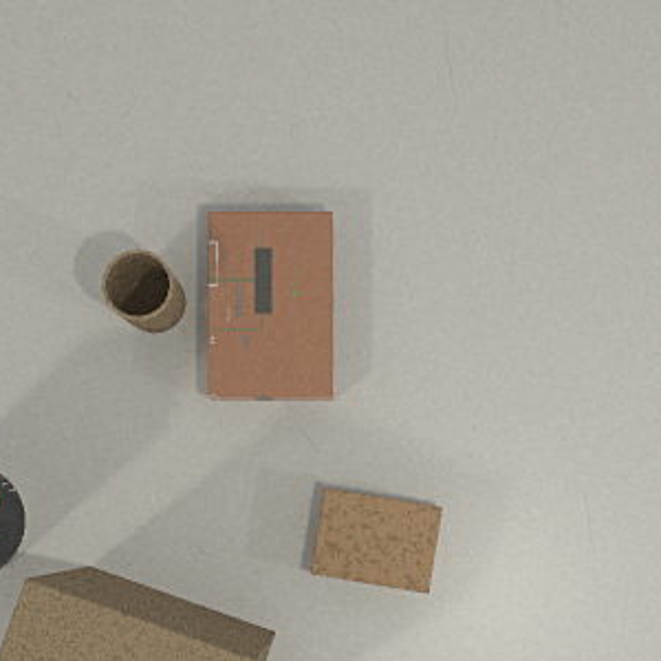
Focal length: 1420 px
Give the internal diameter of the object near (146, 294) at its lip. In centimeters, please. 3.4
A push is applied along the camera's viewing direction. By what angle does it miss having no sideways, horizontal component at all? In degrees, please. 8
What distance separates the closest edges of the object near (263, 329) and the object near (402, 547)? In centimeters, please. 5.0
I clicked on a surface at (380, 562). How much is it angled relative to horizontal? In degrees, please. 0
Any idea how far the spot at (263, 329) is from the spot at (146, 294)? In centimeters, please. 7.7
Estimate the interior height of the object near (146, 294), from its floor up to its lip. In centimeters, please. 6.1
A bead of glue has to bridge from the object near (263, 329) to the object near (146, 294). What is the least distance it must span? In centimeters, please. 1.5
